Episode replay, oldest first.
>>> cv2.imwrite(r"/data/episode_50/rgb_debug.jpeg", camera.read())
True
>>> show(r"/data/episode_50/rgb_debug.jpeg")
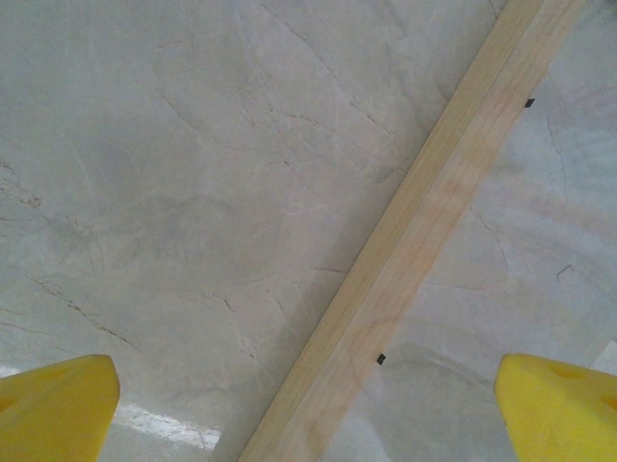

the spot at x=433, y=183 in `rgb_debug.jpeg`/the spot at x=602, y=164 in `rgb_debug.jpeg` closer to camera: spot at x=433, y=183 in `rgb_debug.jpeg`
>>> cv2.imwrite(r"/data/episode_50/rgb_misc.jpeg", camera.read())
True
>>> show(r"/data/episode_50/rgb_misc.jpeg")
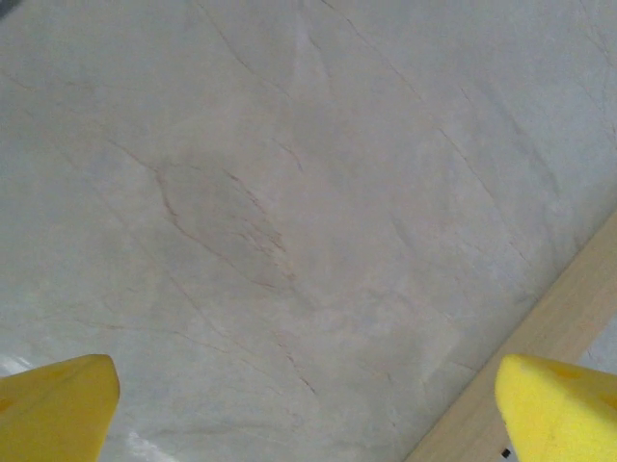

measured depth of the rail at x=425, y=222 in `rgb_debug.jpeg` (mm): 153
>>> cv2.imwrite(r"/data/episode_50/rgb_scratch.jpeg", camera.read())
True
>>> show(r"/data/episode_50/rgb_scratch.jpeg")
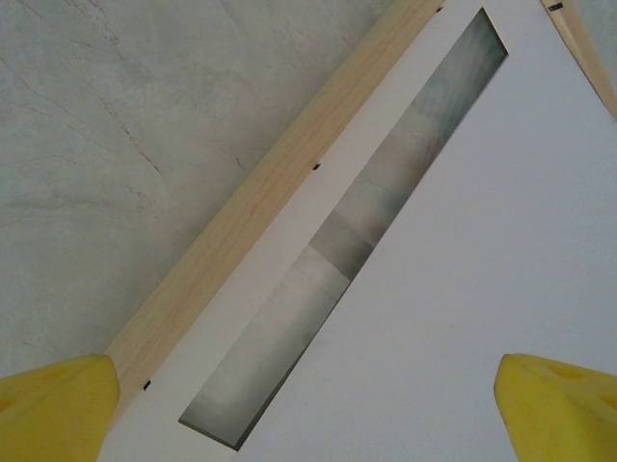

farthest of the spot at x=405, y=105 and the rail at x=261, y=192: spot at x=405, y=105
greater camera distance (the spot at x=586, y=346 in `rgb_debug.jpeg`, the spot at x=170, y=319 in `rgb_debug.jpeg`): spot at x=586, y=346 in `rgb_debug.jpeg`
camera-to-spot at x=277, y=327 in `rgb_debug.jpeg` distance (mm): 167
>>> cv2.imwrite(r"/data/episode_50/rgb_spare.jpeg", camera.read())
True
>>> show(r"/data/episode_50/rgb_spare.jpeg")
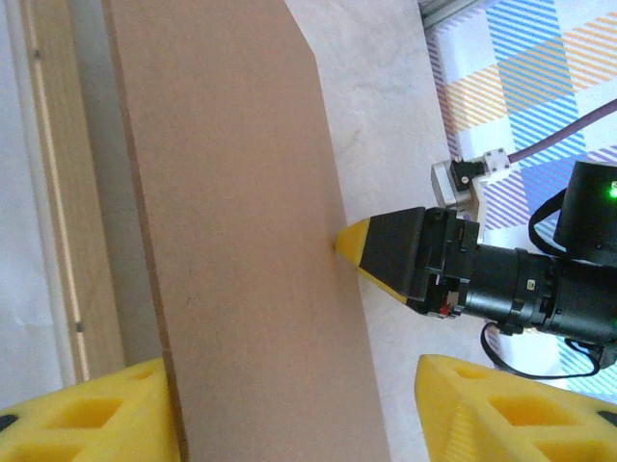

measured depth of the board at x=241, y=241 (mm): 134
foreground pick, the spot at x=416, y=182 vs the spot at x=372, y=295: spot at x=372, y=295
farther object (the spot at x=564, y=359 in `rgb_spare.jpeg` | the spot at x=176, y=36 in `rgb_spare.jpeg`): spot at x=564, y=359 in `rgb_spare.jpeg`
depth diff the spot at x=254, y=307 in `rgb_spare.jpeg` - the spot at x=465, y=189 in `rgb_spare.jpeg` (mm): -161
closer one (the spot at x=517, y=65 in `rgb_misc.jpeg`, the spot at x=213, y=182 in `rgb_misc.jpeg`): spot at x=213, y=182 in `rgb_misc.jpeg`
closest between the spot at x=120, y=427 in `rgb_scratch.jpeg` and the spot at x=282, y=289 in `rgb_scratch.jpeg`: spot at x=120, y=427 in `rgb_scratch.jpeg`
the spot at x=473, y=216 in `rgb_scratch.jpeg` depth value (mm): 260
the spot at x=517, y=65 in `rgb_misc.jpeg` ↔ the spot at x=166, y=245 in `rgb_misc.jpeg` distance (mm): 193
